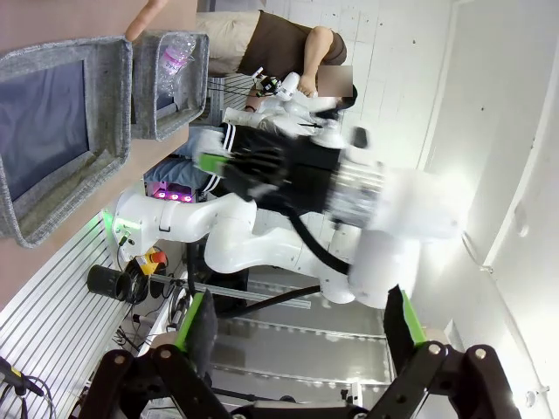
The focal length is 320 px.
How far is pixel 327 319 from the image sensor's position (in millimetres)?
3404

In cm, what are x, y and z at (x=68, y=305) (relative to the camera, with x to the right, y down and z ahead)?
(-52.7, 22.5, 63.8)

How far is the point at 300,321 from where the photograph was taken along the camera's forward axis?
11.017 feet

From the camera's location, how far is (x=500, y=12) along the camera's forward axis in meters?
1.681

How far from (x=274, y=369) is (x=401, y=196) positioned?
291.4cm

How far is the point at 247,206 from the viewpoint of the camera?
2.884ft

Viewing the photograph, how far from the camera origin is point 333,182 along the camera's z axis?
354mm

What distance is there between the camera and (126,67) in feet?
1.390

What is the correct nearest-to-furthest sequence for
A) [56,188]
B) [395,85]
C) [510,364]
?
[56,188], [510,364], [395,85]

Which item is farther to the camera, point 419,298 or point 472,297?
point 419,298

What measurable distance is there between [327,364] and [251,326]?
2.982 feet

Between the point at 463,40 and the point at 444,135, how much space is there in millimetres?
991

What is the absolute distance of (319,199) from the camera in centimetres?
36.3

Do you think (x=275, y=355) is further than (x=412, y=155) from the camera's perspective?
No

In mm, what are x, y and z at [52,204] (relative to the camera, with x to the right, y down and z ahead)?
(-314, -13, 356)

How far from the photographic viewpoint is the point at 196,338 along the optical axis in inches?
4.38

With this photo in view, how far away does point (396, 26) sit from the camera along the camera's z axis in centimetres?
263.1

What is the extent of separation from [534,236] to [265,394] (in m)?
2.519

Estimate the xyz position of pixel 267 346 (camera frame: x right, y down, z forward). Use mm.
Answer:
(-141, 1349, 3057)

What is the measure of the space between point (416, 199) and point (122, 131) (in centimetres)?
46.3

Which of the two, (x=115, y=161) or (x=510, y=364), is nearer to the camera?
(x=115, y=161)

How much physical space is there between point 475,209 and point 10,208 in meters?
2.602

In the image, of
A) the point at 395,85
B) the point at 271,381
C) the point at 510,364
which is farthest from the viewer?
the point at 395,85
